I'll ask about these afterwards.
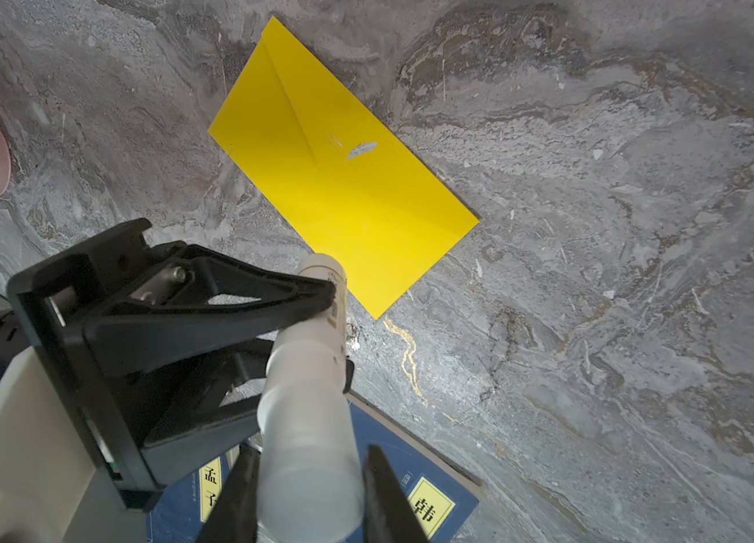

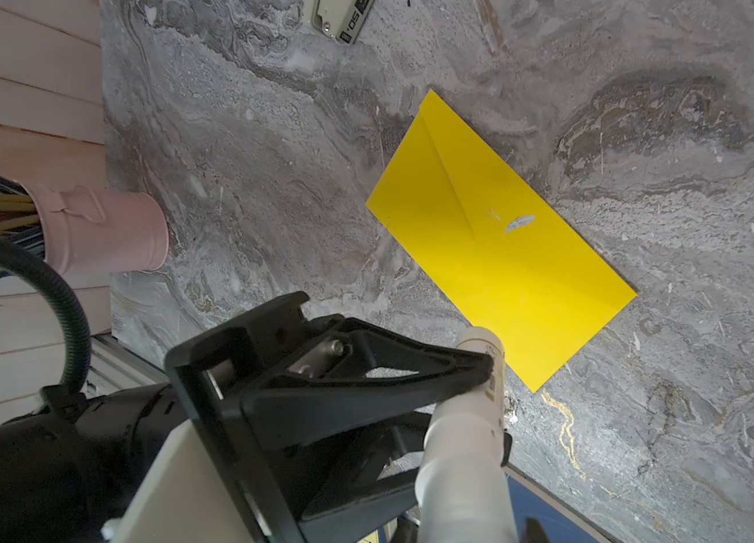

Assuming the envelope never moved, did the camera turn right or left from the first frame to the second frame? left
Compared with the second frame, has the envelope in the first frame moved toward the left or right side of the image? left
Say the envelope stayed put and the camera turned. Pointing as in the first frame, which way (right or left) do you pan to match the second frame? left
